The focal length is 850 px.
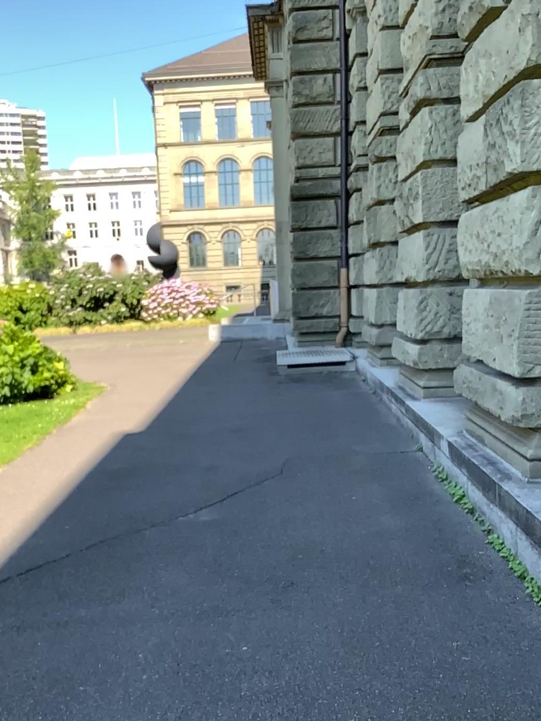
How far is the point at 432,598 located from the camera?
12.6 feet

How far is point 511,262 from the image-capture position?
185 inches

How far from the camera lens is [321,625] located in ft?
11.8

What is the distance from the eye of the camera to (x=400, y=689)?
3006 mm

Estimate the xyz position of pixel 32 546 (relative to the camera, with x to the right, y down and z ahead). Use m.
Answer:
(-1.38, 1.08, 4.84)

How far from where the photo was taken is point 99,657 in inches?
133

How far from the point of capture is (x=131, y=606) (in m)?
3.90

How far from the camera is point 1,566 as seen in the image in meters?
4.54

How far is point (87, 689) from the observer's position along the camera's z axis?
310 centimetres

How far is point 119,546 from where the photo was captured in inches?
187

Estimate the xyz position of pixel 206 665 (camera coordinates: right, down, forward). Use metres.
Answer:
(-0.25, 1.20, 3.27)
